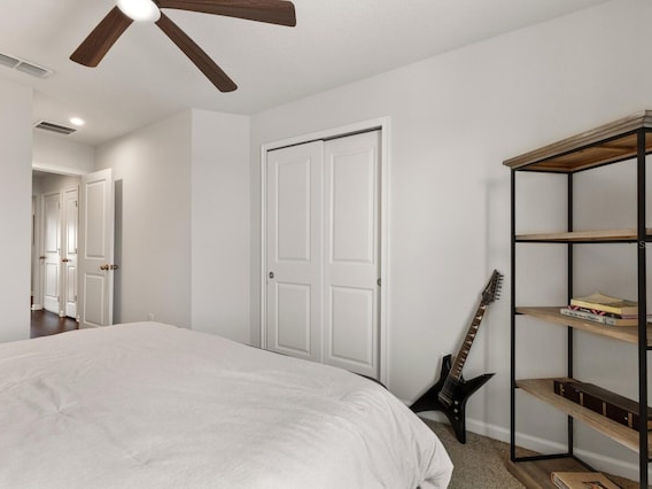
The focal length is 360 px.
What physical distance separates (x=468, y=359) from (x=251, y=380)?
1601mm

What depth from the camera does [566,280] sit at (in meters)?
2.09

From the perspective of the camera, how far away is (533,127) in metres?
2.13

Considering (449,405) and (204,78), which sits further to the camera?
(204,78)

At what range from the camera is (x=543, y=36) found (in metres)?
2.09

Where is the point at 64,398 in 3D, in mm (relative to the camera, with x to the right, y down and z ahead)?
(-817, 482, 1090)

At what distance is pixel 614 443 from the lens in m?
1.88

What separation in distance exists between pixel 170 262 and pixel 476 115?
2954mm

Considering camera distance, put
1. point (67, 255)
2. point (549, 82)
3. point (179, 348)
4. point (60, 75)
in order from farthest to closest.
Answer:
point (67, 255) → point (60, 75) → point (549, 82) → point (179, 348)

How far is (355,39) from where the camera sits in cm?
226

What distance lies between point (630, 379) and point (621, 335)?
0.71 metres

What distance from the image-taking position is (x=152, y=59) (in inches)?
96.6

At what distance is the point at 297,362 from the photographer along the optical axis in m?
1.50

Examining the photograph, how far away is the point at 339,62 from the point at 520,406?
2.54m

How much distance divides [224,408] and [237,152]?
2.91m

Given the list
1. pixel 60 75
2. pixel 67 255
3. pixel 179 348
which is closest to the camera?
pixel 179 348

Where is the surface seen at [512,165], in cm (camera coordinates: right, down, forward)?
(98, -42, 191)

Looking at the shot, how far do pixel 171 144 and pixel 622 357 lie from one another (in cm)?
383

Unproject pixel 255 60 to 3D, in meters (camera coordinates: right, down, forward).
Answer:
(-0.50, -1.30, 2.51)

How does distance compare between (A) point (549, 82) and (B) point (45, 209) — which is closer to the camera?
(A) point (549, 82)

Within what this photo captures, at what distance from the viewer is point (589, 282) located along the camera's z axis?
6.52 ft

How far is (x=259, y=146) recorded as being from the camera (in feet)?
11.3

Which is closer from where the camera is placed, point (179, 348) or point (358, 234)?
point (179, 348)
